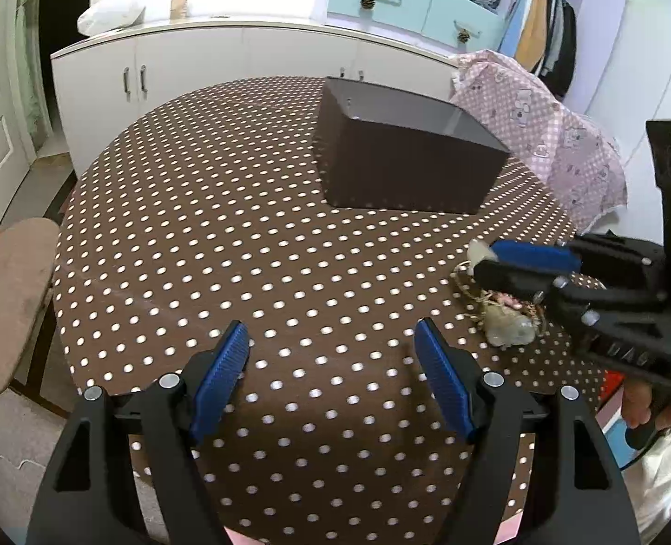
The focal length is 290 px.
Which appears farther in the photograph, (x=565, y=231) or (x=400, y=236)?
(x=565, y=231)

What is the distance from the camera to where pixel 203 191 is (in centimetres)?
17.8

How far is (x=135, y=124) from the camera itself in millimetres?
220

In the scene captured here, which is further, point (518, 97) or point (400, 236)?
point (518, 97)

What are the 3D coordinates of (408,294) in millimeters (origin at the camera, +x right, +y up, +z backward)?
(42, -13, -161)

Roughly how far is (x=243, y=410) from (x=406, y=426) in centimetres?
7.2

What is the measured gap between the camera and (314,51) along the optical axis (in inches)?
27.99

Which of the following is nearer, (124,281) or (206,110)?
(124,281)

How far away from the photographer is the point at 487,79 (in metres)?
0.76

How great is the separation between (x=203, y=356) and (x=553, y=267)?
180 millimetres

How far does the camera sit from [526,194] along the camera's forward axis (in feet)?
0.96

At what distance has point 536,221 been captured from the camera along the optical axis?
257mm

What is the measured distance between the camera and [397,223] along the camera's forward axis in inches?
7.82

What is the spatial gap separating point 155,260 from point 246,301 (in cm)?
5.9

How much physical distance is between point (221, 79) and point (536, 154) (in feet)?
3.29

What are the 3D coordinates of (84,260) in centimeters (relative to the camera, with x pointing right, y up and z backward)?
(-15.0, 0.3, -12.3)

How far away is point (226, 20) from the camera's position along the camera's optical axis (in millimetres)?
565

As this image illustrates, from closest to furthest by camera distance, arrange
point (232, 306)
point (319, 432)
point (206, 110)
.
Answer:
point (319, 432) < point (232, 306) < point (206, 110)

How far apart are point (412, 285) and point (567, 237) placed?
256 mm

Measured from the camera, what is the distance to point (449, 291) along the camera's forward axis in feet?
0.56

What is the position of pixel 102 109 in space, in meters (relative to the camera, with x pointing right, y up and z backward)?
(-0.839, 0.562, -0.643)

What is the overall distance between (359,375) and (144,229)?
0.15m

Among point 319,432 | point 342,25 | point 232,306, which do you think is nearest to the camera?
point 319,432
